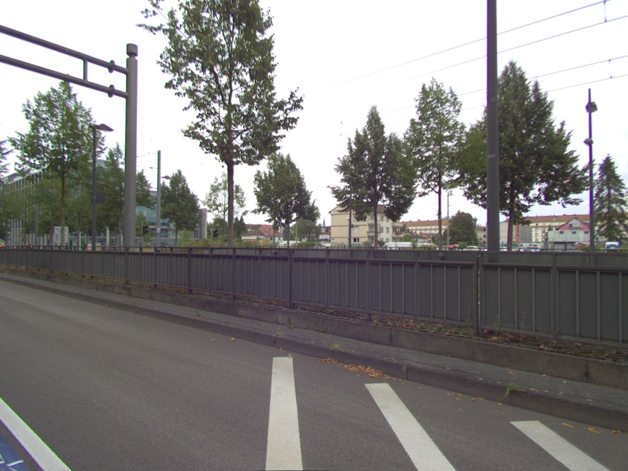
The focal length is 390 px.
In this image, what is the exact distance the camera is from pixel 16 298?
10369 millimetres

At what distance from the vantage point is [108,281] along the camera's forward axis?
10.4 m

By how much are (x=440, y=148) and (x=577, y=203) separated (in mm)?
13933

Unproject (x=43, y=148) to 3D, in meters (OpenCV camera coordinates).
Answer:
(-9.68, -3.00, 13.50)

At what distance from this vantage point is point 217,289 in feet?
24.3

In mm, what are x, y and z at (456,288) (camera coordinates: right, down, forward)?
(1643, 595, 4621)

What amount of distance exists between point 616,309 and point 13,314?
394 inches

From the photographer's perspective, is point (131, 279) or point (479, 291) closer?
point (479, 291)

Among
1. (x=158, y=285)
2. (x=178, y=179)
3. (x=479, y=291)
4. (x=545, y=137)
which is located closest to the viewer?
(x=479, y=291)

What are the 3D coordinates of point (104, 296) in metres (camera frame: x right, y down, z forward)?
(-5.23, 1.48, 9.52)

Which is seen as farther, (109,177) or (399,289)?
(109,177)

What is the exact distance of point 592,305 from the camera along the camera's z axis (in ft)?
12.6

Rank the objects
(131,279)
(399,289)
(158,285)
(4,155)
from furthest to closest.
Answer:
1. (4,155)
2. (131,279)
3. (158,285)
4. (399,289)

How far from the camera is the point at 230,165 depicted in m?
7.98

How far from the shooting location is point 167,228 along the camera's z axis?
2048 inches

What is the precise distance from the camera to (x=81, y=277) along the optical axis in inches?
451

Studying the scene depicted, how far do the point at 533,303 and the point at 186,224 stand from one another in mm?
48927

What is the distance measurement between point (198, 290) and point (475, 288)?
5.19 metres

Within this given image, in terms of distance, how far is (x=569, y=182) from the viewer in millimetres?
24845

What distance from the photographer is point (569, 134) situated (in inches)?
990

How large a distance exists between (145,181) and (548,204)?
33385 millimetres

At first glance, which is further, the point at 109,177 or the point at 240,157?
the point at 109,177

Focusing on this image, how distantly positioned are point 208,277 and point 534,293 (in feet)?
18.1
